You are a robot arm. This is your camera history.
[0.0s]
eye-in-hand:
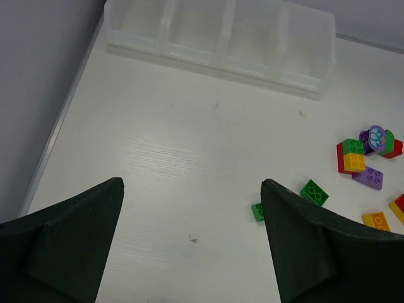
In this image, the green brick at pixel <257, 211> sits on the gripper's right.
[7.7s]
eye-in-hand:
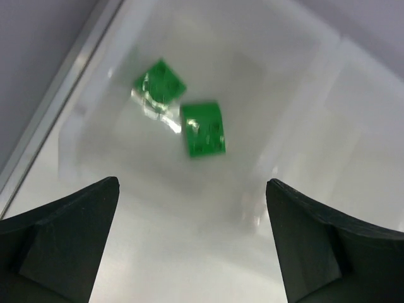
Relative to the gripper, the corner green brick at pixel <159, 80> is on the left.
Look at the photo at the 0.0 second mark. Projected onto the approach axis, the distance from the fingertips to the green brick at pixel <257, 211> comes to 123mm.
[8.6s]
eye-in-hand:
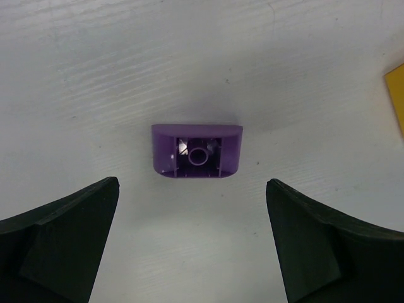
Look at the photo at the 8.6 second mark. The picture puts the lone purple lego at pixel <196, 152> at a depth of 162mm.
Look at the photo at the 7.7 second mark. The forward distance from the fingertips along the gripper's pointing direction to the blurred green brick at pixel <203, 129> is 67mm.
